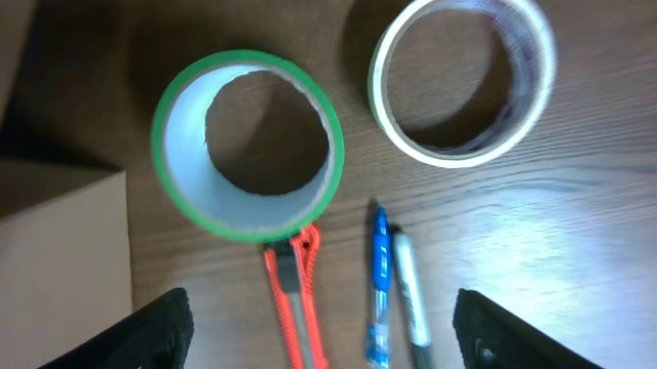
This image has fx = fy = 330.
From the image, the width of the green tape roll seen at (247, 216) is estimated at 8.8 centimetres.
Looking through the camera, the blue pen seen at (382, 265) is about 21.8 centimetres away.
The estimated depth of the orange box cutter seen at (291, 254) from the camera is 21.4 centimetres.
